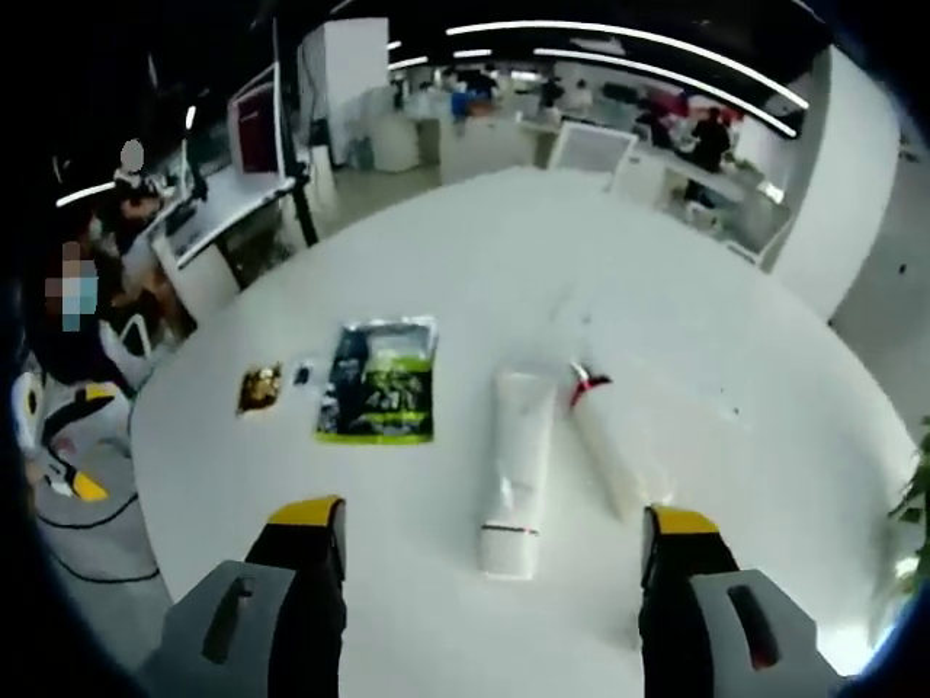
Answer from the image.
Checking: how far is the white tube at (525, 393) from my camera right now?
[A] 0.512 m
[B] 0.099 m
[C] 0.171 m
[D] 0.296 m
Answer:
D
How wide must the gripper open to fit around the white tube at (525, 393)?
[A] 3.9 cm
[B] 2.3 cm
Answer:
A
